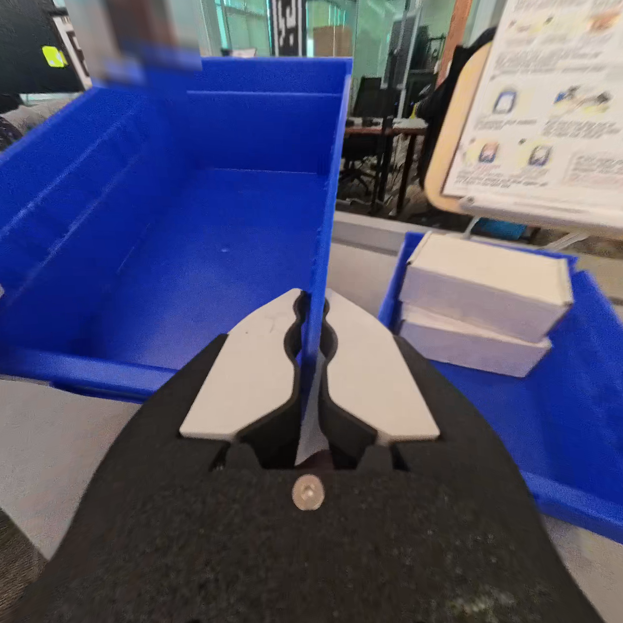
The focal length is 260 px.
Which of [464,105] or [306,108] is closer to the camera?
[306,108]

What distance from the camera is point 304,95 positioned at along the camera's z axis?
0.823 feet

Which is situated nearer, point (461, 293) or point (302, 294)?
point (302, 294)

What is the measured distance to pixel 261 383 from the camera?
7.6cm

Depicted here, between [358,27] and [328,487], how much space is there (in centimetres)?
677.5

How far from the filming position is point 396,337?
0.094 metres

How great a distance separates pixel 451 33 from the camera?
3.411 m

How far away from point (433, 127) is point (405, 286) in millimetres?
1726

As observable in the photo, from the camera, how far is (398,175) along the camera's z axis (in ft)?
10.382

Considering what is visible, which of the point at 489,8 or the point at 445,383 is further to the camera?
the point at 489,8

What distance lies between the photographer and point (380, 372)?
8.0 centimetres

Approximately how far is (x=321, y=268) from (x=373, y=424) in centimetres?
7.6

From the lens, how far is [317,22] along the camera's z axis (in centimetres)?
496.1

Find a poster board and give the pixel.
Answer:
(539,111)

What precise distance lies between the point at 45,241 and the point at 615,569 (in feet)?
1.565

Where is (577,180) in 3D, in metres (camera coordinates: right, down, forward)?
(0.364, -0.179, 0.358)

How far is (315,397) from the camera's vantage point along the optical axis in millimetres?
295

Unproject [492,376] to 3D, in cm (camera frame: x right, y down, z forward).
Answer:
(22.0, 8.0, 31.9)
